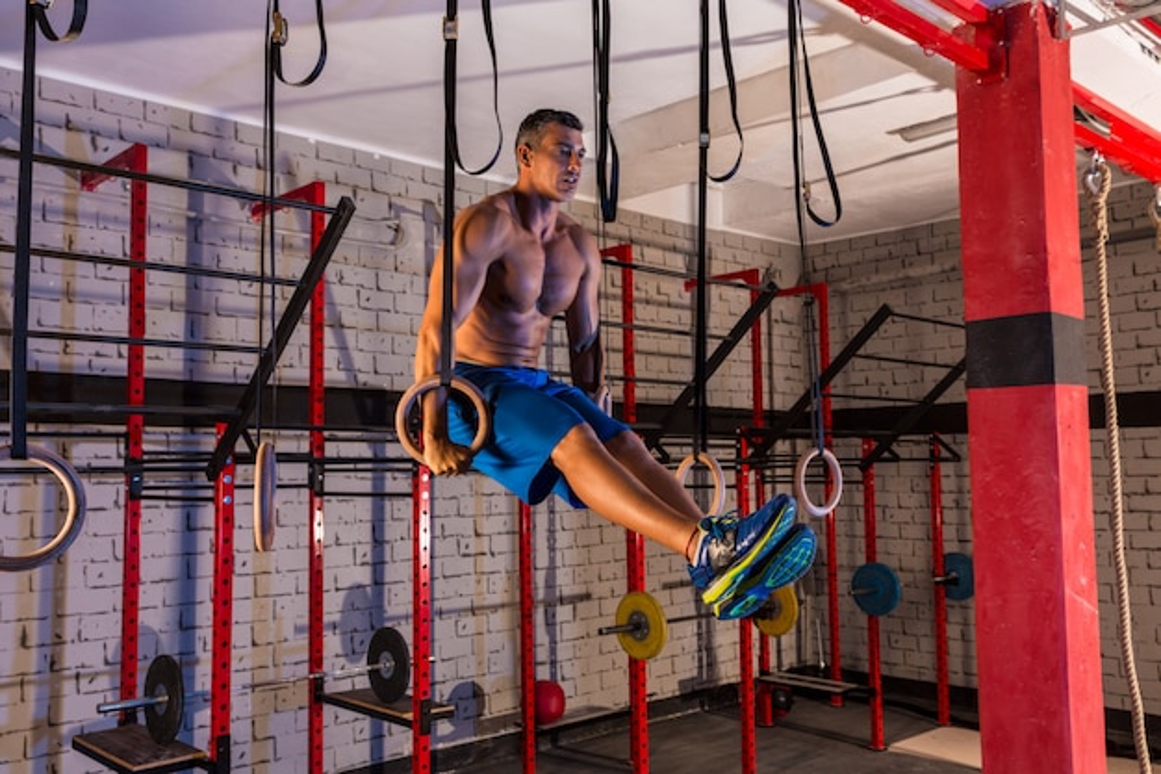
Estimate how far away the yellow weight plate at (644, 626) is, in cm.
536.7
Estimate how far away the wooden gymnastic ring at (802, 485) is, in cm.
368.8
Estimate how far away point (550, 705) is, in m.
5.605
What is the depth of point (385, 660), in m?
4.621
